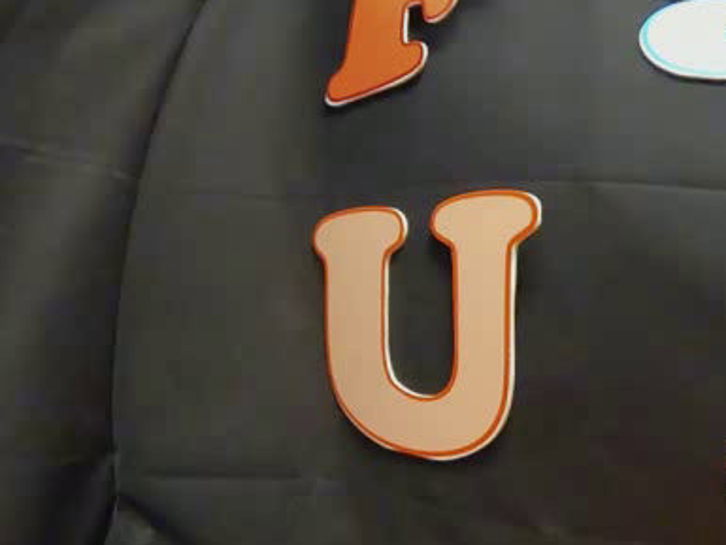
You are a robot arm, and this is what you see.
Q: Which is nearer to us in this shot, pixel (327, 542) or pixel (608, 200)? Tell me briefly.
A: Pixel (608, 200) is closer to the camera.
Q: Estimate the distance that separates pixel (425, 291) and pixel (523, 87). Tell me briefly.
A: About 29.5 cm, straight-line.
Q: Is pixel (510, 14) or is pixel (487, 285) the farther one from the camera? Tell me briefly.
A: Pixel (510, 14) is farther.
Q: Is pixel (523, 87) more than 42 cm from where the picture was taken? Answer yes or no.
A: yes
Q: What is the depth value of pixel (689, 410)? Tell me briefly.
A: Close to 49.3 cm.
Q: the depth at pixel (425, 291)? Tell me briefly.
A: It's roughly 68.1 cm from the lens.
Q: How distant is pixel (689, 410) from pixel (327, 542)? Tell me briefly.
A: Looks like 48.2 cm.
